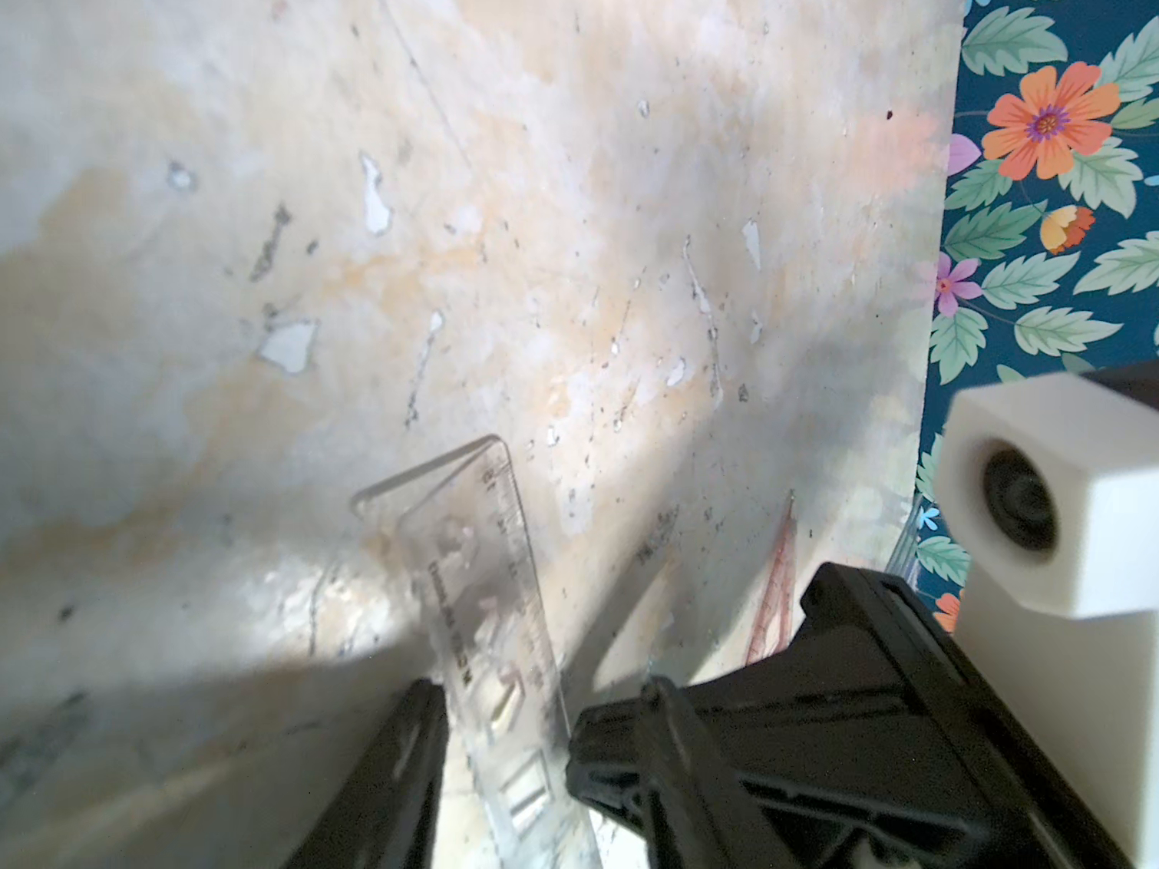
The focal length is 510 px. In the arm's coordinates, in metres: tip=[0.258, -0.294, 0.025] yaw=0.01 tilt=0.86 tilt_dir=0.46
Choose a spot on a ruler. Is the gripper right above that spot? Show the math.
Ruler: pixel (474, 555)
Spot straight below the gripper: (485, 661)
Gap right in the image ≈ -0.003 m
Gap up in the image ≈ 0.023 m
Image right, in the arm's axes = (cos(yaw), sin(yaw)) = (cos(0.01), sin(0.01)) = (1.000, 0.010)
Image up, in the arm's axes = (-sin(yaw), cos(yaw)) = (-0.010, 1.000)
Move = gap right × image right + gap up × image up = -0.003 × (1.000, 0.010) + 0.023 × (-0.010, 1.000) = (-0.003, 0.023) m
Target = tip + move = (0.258, -0.294) + (-0.003, 0.023) = (0.255, -0.271) m
Distance to move = √((-0.003)² + 0.023²) = 0.023 m
Lined up (within 0.02 m)? 0.023 ≥ 0.02, so no
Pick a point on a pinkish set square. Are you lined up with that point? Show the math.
Pinkish set square: pixel (777, 586)
Spot straight below the gripper: (485, 661)
Gap right in the image ≈ 0.183 m
Gap up in the image ≈ -0.048 m (as if seen from straight overhead; perspective puts the point's pixel above the landing spot)
Image right, in the arm's axes = (cos(yaw), sin(yaw)) = (cos(0.01), sin(0.01)) = (1.000, 0.010)
Image up, in the arm's axes = (-sin(yaw), cos(yaw)) = (-0.010, 1.000)
Move = gap right × image right + gap up × image up = 0.183 × (1.000, 0.010) + (-0.048) × (-0.010, 1.000) = (0.183, -0.046) m
Target = tip + move = (0.258, -0.294) + (0.183, -0.046) = (0.441, -0.340) m
Distance to move = √(0.183² + (-0.046)²) = 0.189 m
Lined up (within 0.02 m)? 0.189 ≥ 0.02, so no
